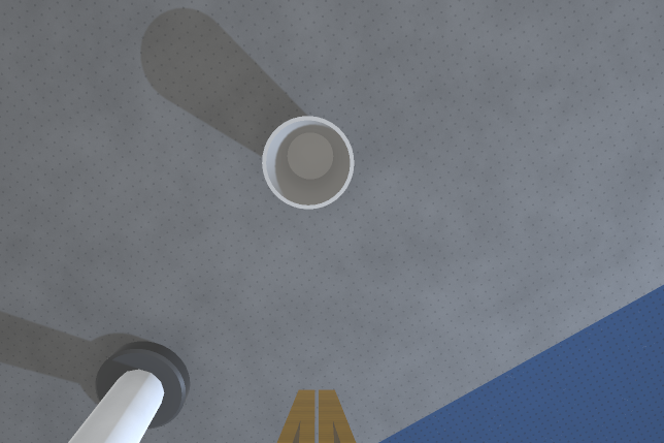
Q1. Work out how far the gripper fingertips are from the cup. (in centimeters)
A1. Approx. 36.0 centimetres.

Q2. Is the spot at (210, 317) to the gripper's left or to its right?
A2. Left.

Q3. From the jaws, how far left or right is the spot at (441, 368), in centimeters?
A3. Right by 12.8 centimetres.

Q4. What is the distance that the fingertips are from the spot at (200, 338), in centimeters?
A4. Approx. 41.4 centimetres.

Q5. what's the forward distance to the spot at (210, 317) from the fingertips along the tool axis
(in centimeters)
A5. Approx. 36.8 centimetres.

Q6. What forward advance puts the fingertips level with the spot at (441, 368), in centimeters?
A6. Approx. 36.9 centimetres.

